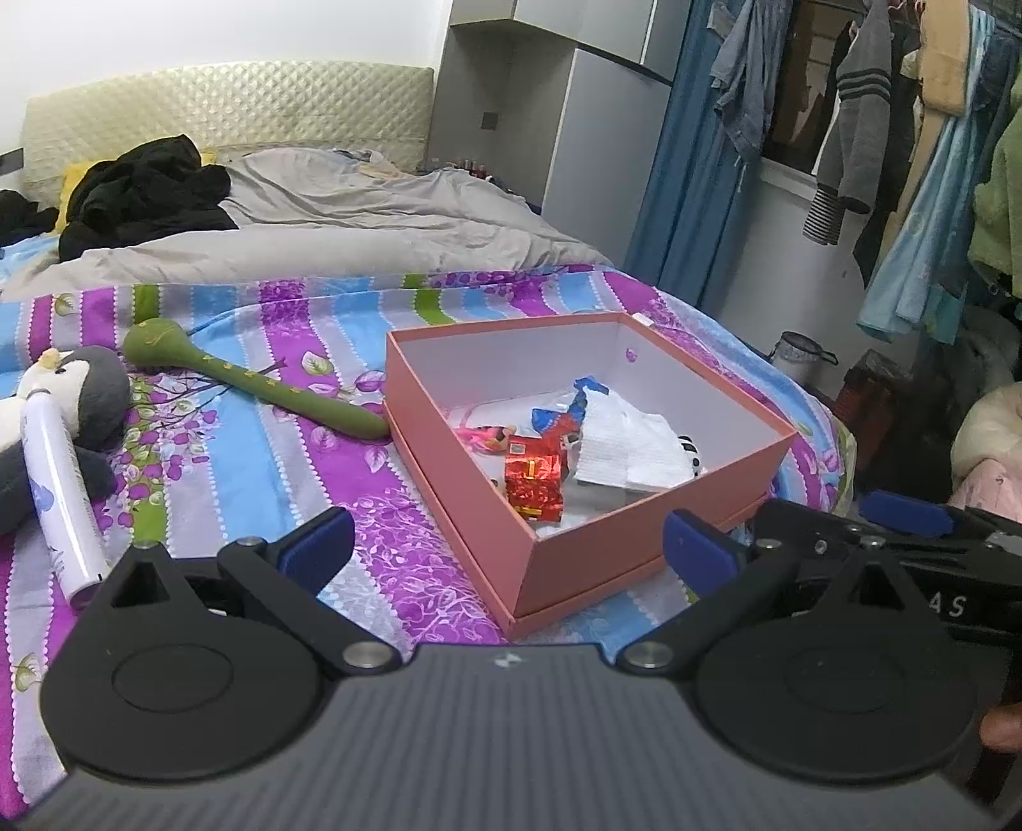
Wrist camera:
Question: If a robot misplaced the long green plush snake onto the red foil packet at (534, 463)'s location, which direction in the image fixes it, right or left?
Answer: left

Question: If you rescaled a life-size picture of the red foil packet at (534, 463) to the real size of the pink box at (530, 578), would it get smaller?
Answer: no

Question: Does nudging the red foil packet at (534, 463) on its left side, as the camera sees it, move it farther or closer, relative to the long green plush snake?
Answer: farther

